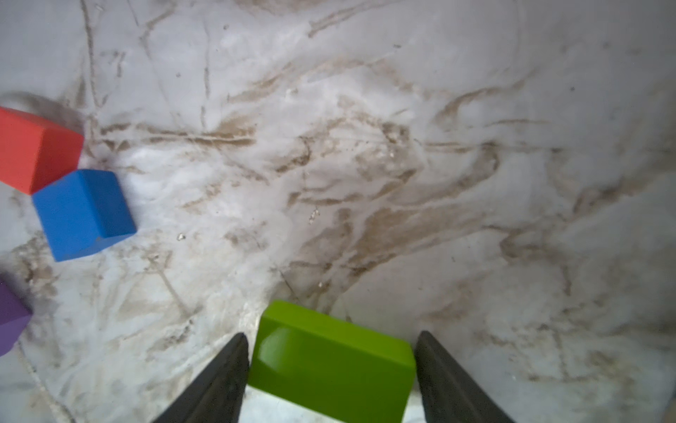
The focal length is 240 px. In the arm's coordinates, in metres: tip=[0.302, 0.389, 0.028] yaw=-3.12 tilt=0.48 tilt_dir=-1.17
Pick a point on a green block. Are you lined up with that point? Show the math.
Green block: at (329, 362)
Where the gripper would land: (330, 344)
Error right in the picture ≈ 0.002 m
Error up in the picture ≈ -0.001 m
Picture right, in the arm's axes = (cos(yaw), sin(yaw)) = (cos(-3.12), sin(-3.12)) = (-1.000, -0.022)
Picture up, in the arm's axes = (-sin(yaw), cos(yaw)) = (0.022, -1.000)
Move = error right × picture right + error up × picture up = 0.002 × (-1.000, -0.022) + (-0.001) × (0.022, -1.000) = (-0.002, 0.001) m
New position = tip + move = (0.302, 0.389) + (-0.002, 0.001) = (0.300, 0.390) m
Length of the move = √((-0.002)² + 0.001²) = 0.002 m
Lined up (within 0.02 m)? 0.002 < 0.02, so yes
